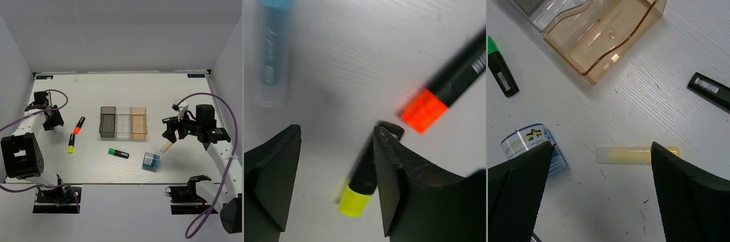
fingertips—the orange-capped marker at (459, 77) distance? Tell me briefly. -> Approximately 11.0 centimetres.
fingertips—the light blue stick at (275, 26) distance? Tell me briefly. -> Approximately 8.5 centimetres.
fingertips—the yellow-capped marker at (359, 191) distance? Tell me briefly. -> Approximately 10.7 centimetres.
